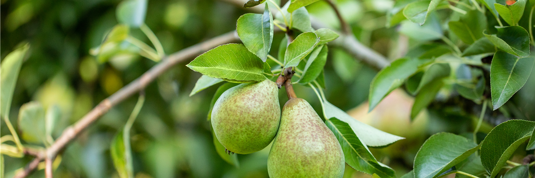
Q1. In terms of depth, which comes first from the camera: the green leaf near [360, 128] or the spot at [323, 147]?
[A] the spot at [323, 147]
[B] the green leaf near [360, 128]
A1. A

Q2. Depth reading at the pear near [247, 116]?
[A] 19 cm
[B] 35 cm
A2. B

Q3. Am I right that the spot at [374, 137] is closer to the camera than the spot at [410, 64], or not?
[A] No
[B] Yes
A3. B

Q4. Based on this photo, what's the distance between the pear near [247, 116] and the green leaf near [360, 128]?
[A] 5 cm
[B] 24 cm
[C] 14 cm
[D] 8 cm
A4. C

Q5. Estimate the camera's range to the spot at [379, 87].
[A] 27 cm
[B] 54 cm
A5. B

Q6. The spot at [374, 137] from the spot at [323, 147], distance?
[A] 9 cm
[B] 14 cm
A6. A

